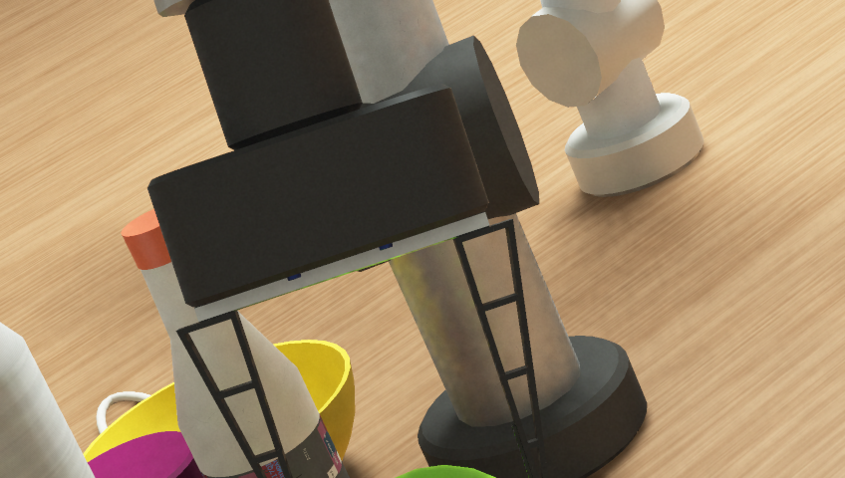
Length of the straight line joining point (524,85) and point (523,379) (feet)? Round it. 2 ft
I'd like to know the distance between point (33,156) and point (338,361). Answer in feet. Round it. 3 ft
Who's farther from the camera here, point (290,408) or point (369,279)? Point (369,279)
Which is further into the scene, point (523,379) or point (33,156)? Point (33,156)
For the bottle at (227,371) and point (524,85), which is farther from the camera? Point (524,85)
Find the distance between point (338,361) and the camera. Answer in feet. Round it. 4 ft
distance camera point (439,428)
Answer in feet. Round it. 4 ft
